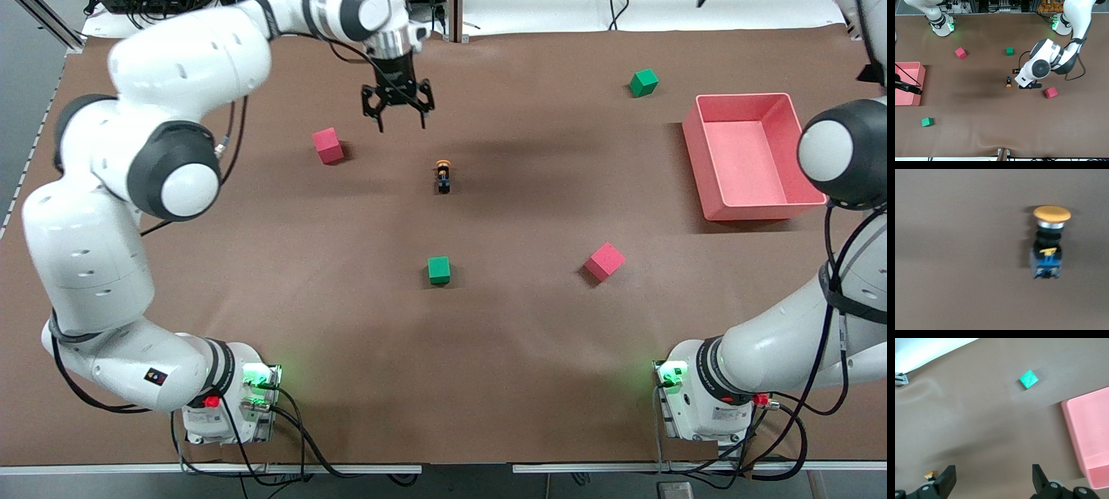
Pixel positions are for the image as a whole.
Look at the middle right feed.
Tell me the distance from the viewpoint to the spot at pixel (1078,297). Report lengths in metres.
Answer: 0.383
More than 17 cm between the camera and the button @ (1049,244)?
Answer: yes
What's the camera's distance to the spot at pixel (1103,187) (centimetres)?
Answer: 32.0
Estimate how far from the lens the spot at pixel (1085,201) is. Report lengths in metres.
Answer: 0.325
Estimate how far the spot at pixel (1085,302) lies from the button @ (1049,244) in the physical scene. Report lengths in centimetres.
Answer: 12.6
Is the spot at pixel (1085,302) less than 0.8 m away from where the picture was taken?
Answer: yes
